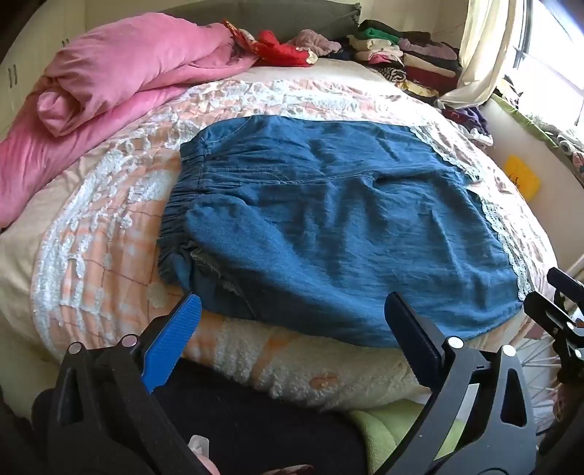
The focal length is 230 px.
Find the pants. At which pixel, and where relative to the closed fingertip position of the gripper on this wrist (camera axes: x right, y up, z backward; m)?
[329,227], offset (0.035, 0.041, -0.080)

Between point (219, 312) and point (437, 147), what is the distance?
20.14 inches

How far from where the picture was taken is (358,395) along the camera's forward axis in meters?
0.17

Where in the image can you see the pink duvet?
(120,77)

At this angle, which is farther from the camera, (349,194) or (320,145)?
(320,145)

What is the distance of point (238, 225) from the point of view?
0.18 metres

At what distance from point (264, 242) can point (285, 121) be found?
0.769 feet

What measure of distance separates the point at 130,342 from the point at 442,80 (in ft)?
6.93

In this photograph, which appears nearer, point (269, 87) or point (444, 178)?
point (444, 178)

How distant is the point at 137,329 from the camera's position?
0.511ft

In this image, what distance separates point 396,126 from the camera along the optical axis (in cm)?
41.1

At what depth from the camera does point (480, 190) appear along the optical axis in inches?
12.16

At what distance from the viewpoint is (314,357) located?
0.17 metres

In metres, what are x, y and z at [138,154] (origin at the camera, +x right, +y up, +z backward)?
(-0.254, 0.132, -0.295)

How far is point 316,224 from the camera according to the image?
211mm

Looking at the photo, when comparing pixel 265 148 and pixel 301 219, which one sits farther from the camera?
pixel 265 148

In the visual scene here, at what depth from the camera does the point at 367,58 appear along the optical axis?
124.2cm

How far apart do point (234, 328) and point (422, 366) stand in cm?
14.6

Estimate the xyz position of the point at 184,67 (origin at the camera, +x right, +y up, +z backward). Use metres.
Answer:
(-0.313, 0.485, -0.472)

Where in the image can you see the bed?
(91, 234)
